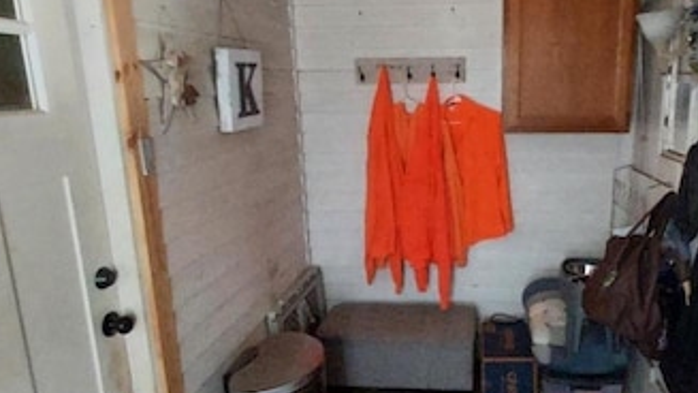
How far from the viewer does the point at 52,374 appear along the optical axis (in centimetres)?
152

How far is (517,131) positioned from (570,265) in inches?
28.1

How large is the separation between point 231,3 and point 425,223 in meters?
1.35

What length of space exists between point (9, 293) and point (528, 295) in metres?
2.19

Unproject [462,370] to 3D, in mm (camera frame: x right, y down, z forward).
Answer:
(578, 873, 2663)

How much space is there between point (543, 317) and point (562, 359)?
22 centimetres

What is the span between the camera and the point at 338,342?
2.83 meters

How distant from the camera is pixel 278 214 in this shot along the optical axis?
9.20 ft

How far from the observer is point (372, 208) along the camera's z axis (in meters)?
2.96

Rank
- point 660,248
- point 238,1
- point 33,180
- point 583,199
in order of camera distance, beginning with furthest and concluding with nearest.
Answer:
point 583,199, point 238,1, point 660,248, point 33,180

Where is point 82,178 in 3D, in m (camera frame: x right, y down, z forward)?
(-0.69, -0.04, 1.63)

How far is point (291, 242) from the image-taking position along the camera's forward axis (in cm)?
297

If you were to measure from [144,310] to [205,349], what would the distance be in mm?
377

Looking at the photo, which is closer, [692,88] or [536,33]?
[692,88]

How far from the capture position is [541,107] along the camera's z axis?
98.5 inches

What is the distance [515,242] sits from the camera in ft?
9.78

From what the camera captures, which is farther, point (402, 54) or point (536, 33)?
point (402, 54)

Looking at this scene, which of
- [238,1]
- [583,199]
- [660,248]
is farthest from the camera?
[583,199]

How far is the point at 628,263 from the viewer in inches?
71.6

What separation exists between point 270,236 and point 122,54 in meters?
1.20

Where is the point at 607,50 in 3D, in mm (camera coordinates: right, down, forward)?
(1166, -657, 2352)

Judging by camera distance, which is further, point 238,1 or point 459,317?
point 459,317

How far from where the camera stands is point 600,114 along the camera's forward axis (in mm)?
2414
